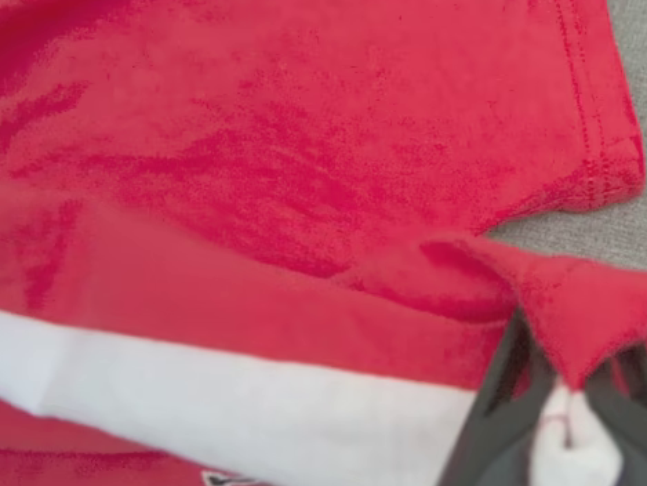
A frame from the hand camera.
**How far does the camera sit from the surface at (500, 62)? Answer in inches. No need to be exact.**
9 in

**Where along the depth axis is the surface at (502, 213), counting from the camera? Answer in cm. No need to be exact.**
20 cm

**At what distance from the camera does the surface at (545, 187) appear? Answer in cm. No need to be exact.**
20 cm

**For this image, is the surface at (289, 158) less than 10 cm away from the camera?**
no

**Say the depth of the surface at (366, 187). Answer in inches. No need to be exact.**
9 in

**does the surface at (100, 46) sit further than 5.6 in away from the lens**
yes

